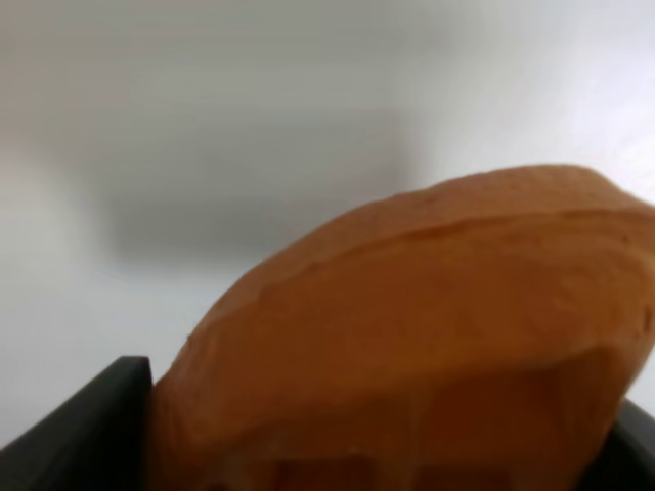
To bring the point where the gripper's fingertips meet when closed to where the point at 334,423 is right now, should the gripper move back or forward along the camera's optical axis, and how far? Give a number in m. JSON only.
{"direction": "back", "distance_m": 0.040}

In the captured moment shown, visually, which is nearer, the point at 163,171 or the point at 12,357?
the point at 163,171

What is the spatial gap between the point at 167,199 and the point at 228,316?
3.21 inches

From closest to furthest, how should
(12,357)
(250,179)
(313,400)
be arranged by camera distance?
(313,400) < (250,179) < (12,357)

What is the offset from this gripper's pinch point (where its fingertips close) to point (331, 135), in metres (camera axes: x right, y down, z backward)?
(-0.002, -0.057, -0.034)

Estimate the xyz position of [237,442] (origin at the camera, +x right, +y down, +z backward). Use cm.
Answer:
(-1.2, 2.6, -8.3)

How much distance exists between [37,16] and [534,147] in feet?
0.395

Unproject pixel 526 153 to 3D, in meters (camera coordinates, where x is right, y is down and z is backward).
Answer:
(0.048, -0.023, -0.153)

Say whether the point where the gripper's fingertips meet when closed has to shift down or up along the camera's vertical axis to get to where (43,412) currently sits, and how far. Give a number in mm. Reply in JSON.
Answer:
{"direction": "down", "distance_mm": 25}

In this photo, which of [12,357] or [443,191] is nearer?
[443,191]

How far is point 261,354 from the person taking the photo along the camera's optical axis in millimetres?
84

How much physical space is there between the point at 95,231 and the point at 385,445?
11.9 cm

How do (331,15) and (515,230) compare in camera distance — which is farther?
(331,15)

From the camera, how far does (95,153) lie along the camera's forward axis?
0.161 m

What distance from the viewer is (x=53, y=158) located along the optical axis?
162 millimetres

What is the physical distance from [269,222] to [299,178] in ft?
0.051

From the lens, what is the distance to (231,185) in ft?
0.533

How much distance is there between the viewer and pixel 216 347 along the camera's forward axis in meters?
0.090

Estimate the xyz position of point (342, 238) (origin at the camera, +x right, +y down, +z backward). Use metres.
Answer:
(0.002, -0.001, -0.093)

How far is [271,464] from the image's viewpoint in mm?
84

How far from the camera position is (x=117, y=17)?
0.143m

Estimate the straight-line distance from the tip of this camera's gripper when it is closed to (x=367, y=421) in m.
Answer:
0.041

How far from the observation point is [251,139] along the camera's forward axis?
156mm

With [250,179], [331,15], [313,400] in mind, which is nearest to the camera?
[313,400]

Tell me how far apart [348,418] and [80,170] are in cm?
11.5

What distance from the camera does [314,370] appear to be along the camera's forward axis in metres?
0.080

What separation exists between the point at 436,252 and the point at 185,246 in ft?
0.341
